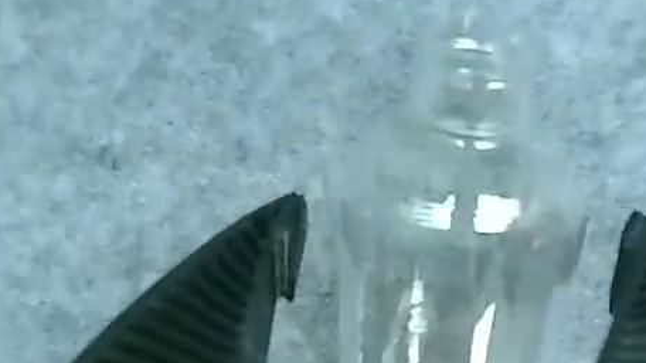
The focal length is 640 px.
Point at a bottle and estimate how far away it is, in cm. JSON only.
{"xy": [463, 223], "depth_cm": 12.8}
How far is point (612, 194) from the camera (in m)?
0.130
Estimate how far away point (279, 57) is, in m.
0.120
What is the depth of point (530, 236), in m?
0.130
